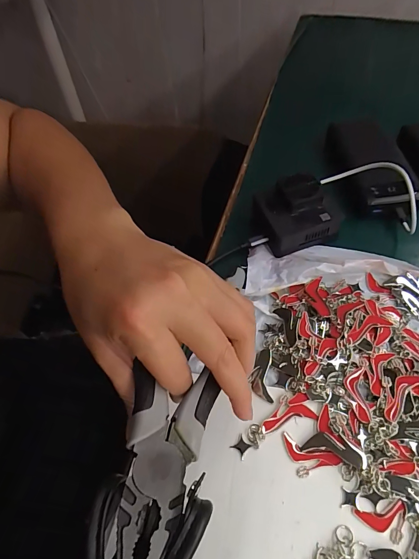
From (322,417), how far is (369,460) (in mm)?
45

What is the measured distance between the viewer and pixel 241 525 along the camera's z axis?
220 mm

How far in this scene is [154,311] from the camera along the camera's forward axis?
0.164 m

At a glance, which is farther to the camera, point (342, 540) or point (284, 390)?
point (284, 390)

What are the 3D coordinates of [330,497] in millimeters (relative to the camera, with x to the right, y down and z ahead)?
(88, 159, 223)

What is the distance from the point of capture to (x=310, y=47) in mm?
670

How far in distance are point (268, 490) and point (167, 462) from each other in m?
0.113

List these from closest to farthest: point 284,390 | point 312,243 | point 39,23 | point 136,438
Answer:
point 136,438 < point 284,390 < point 312,243 < point 39,23

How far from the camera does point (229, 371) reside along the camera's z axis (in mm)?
181

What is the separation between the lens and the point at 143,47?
107.7 cm

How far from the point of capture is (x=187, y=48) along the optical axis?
1012mm

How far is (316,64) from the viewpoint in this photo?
0.707 meters

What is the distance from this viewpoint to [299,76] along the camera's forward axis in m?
0.748

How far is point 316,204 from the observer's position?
0.352 meters

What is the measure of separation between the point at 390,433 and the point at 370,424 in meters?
0.016

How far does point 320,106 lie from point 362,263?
0.612 m

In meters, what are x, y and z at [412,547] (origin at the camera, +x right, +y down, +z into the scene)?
(0.136, 0.181, 0.198)

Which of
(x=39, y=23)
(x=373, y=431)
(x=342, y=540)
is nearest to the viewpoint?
(x=342, y=540)

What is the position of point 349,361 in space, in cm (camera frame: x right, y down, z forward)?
(12.1, 7.1, 27.6)

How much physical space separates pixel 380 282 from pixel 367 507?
20.5cm

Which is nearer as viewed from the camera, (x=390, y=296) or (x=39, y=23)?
(x=390, y=296)

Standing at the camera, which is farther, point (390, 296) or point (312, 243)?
point (312, 243)

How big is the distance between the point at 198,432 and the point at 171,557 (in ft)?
0.182
